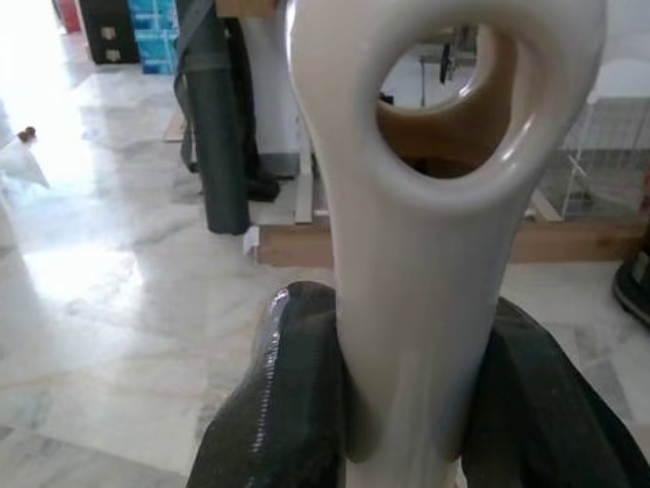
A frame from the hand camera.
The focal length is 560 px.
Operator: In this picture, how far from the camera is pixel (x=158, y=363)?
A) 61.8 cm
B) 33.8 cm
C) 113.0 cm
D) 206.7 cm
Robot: C) 113.0 cm
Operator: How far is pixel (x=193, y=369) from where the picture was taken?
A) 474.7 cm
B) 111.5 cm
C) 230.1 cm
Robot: B) 111.5 cm
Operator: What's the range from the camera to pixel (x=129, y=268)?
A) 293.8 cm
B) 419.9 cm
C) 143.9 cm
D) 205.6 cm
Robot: C) 143.9 cm
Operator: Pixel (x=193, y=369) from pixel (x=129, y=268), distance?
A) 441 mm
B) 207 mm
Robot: A) 441 mm
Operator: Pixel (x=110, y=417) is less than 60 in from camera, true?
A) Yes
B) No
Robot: A) Yes
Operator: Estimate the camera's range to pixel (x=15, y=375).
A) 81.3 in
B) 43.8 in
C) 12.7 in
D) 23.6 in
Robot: B) 43.8 in
